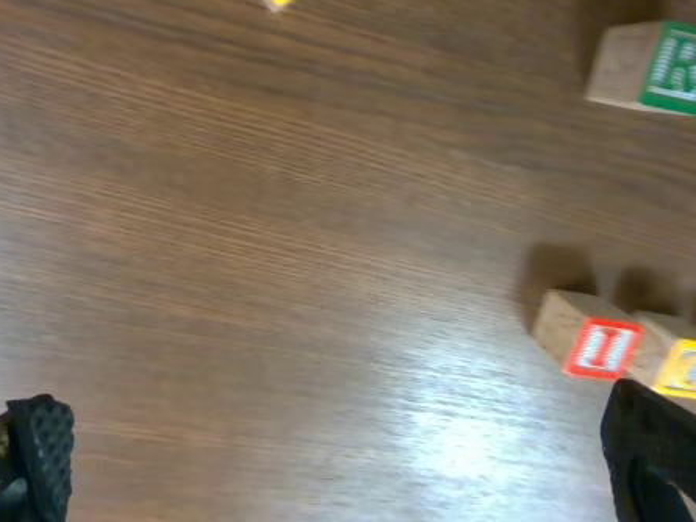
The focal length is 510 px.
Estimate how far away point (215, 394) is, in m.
0.24
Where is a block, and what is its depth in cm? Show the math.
Position in the image: (662, 58)
Endpoints: (650, 109), (669, 21)
Apparent span = sqrt((669 - 650)^2 + (109 - 21)^2) = 90 px
Real span ≈ 3.1 cm
Distance from the camera = focal length * real span / apparent span = 510 * 3.1 / 90 = 17.6 cm
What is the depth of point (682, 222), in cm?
24.6
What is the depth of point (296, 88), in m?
0.20
